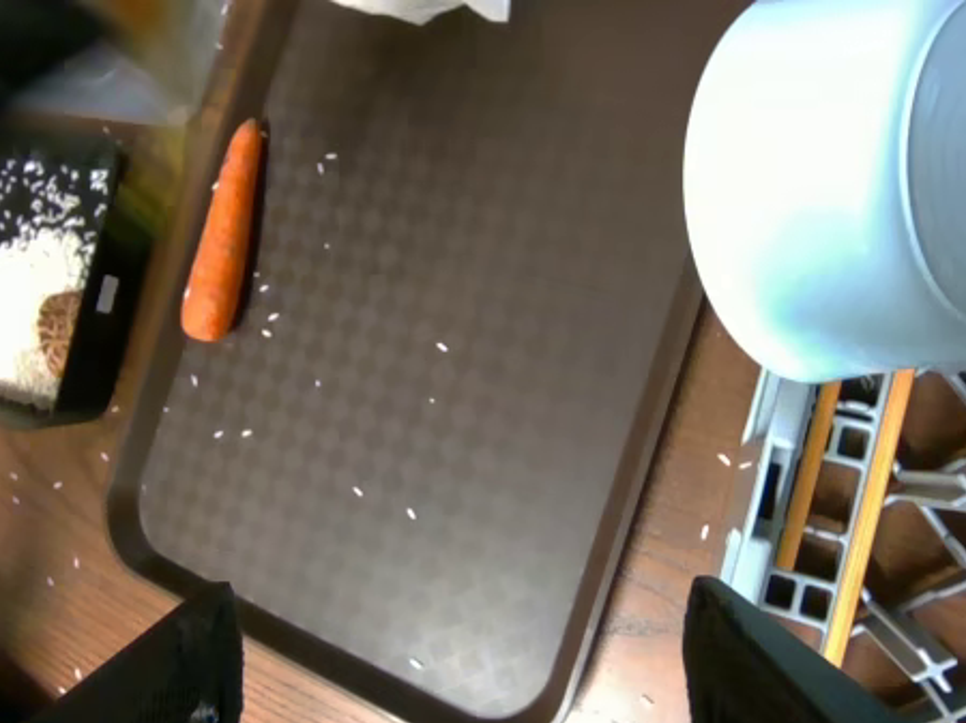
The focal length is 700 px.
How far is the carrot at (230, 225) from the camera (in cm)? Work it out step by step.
Actual size ≈ 13.3 cm
Edge pixels: (200, 340), (257, 127)
Size in pixels = √((257 − 200)² + (340 − 127)²) = 220 px
Distance from the camera = focal length × actual size / size in pixels = 700 × 13.3 / 220 = 42.3 cm
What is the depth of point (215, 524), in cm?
40.3
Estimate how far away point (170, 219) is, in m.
0.447
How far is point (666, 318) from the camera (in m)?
0.329
